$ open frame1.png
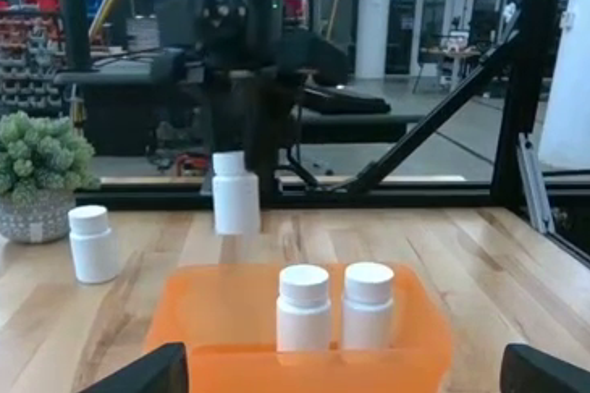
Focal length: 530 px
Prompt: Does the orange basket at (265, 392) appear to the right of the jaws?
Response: no

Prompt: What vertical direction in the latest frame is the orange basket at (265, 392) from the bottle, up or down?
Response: down

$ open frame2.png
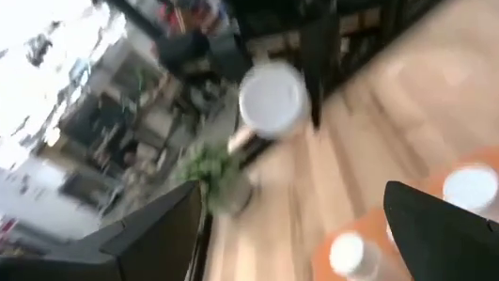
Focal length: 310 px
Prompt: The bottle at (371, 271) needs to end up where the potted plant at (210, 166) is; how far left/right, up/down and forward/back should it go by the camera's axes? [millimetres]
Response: 183 millimetres left / 62 millimetres up / 278 millimetres forward

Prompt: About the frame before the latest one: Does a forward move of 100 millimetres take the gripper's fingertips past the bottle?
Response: no

